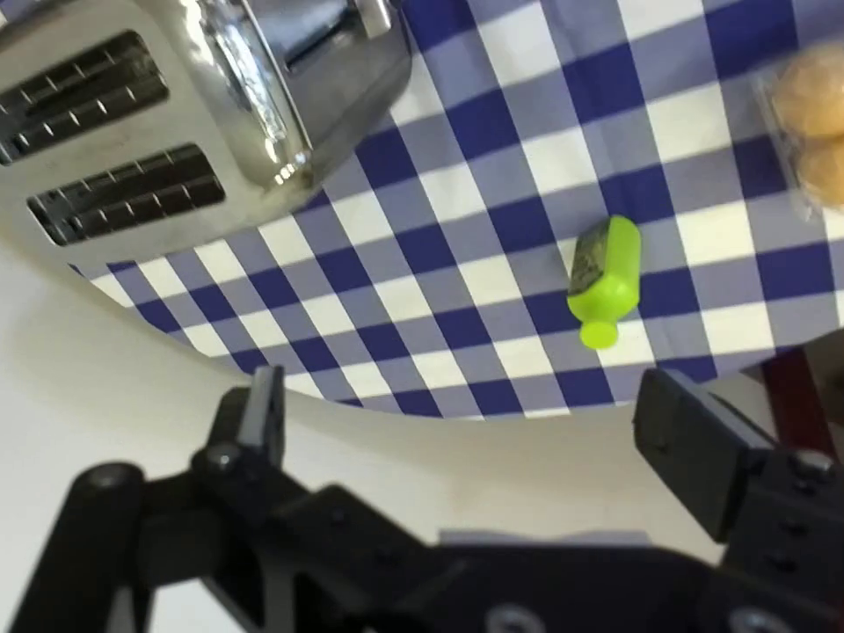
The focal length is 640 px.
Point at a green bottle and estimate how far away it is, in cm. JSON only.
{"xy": [603, 295], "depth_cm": 41.0}
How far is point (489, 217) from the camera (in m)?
0.51
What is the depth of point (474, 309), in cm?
56.8
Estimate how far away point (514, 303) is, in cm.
54.9
